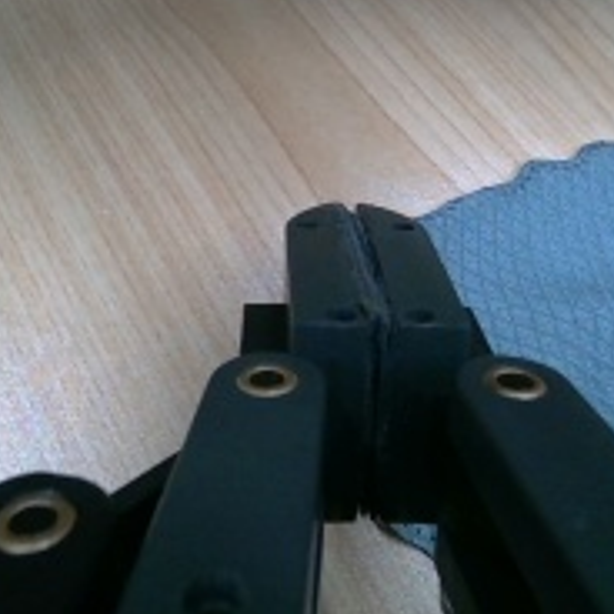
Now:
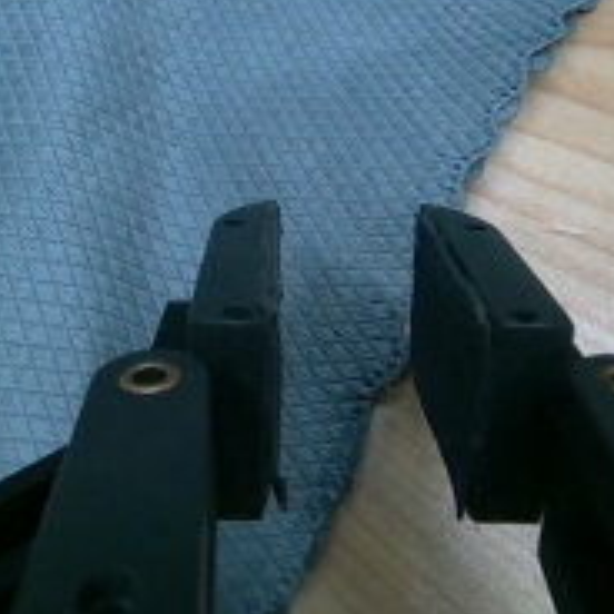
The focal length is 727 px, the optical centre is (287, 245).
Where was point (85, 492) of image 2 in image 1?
on the gripper
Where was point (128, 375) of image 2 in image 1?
on the gripper
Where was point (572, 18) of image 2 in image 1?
out of view
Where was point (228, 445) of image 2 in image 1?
on the gripper
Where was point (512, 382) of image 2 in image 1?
on the gripper
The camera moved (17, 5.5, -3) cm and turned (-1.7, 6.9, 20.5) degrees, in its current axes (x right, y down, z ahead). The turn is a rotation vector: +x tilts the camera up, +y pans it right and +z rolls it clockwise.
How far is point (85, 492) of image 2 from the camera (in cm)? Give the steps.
Match in image 1: it moves with the camera, so can't triangulate
Depth ≈ 5.4 cm
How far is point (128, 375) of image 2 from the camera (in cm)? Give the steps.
Match in image 1: it moves with the camera, so can't triangulate
Depth ≈ 6.9 cm
